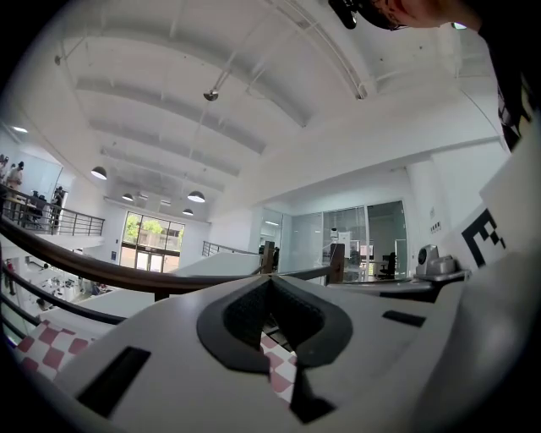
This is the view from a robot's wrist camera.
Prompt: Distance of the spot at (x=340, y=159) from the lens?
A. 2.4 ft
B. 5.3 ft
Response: B

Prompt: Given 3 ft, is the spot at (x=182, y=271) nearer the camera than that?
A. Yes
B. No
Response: B

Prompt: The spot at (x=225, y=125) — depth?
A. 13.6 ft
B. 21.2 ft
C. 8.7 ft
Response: C

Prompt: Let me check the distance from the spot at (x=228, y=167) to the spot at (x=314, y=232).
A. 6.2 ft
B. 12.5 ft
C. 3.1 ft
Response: B

